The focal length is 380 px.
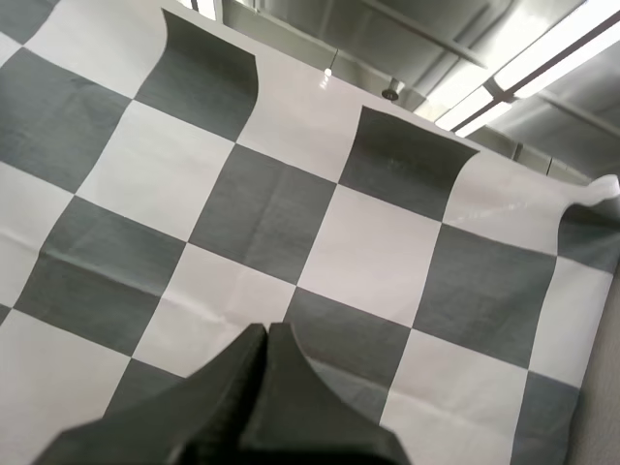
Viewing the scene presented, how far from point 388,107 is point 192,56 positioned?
30.5 centimetres

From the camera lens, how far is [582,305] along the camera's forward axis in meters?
0.51

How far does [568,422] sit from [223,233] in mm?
508

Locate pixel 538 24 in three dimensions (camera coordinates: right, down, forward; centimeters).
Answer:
(67.0, -62.9, 110.3)

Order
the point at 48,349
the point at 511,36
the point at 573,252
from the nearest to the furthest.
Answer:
the point at 48,349 < the point at 573,252 < the point at 511,36

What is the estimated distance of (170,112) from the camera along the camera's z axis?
0.53 m

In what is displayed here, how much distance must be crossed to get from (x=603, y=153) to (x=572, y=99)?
0.36 metres

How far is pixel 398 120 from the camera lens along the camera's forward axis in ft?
1.86

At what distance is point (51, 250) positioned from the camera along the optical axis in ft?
1.53

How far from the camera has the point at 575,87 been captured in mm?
1308

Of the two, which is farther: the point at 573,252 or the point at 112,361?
the point at 573,252

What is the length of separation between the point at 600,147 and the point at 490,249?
1423mm

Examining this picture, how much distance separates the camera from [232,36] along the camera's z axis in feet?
1.84

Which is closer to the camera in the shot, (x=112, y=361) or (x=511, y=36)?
(x=112, y=361)

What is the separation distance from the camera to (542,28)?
1105 mm

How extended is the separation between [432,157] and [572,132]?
1.33 meters

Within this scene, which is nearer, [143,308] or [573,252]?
[143,308]

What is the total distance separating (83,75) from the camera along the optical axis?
1.716ft

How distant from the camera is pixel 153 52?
548 mm

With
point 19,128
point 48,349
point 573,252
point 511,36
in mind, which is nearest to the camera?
point 48,349

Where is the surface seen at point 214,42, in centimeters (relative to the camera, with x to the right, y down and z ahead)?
(-14.6, -29.0, 55.7)

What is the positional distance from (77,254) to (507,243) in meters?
0.57

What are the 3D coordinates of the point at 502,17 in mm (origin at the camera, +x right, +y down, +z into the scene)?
(592, -682, 1157)
